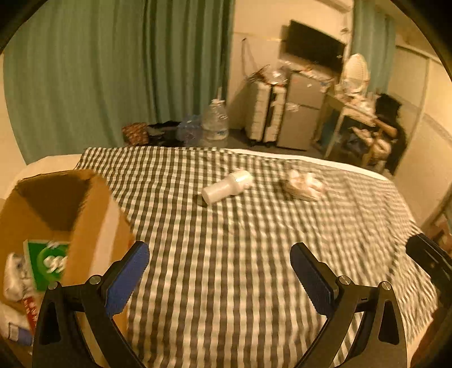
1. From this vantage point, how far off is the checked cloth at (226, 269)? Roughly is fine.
Somewhere near 24 cm.
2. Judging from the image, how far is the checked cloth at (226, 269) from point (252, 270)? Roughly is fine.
About 4 cm.
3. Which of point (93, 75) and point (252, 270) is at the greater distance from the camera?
Point (93, 75) is the more distant one.
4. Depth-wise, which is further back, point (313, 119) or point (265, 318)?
Point (313, 119) is more distant.
